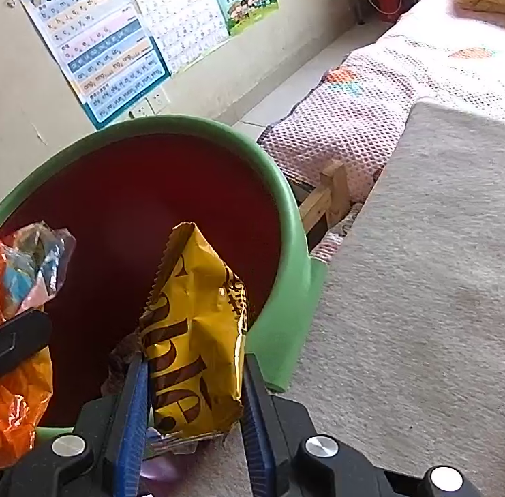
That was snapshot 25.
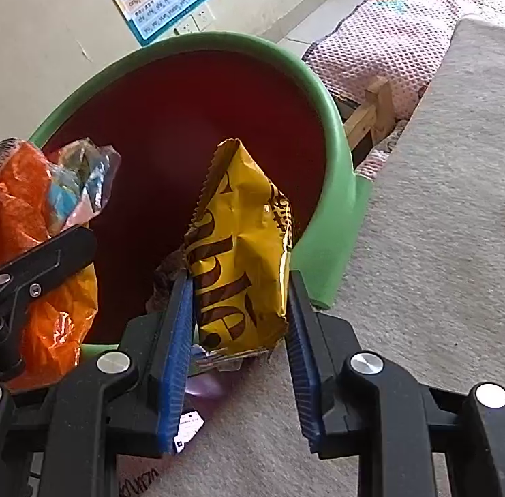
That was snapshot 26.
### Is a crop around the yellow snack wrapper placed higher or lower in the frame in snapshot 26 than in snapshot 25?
Higher.

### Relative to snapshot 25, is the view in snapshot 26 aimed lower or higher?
Lower.

